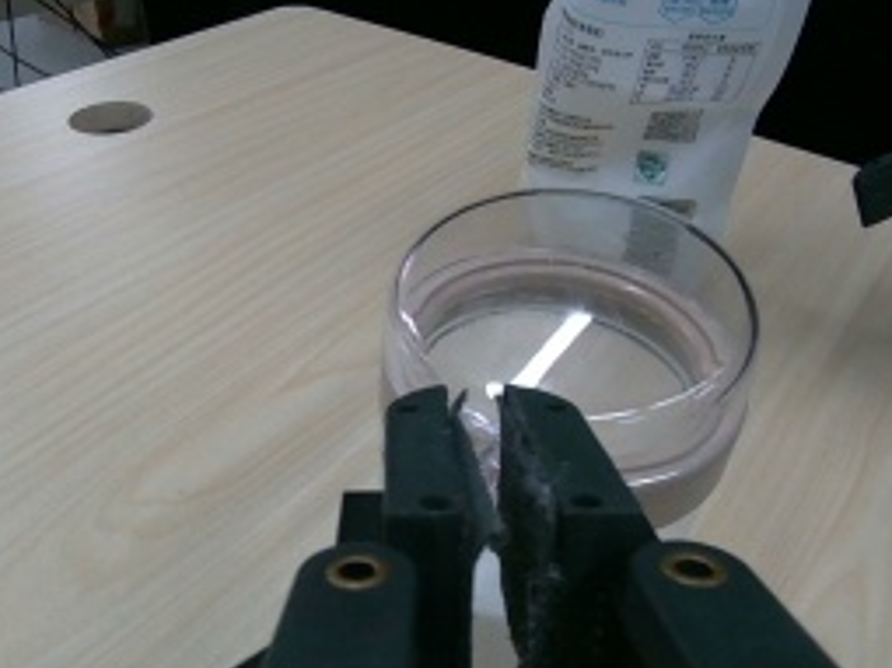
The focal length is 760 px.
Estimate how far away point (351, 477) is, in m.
0.259
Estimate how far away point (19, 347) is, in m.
0.301
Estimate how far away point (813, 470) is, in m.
0.273
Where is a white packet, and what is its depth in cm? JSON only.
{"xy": [666, 47], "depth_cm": 27.5}
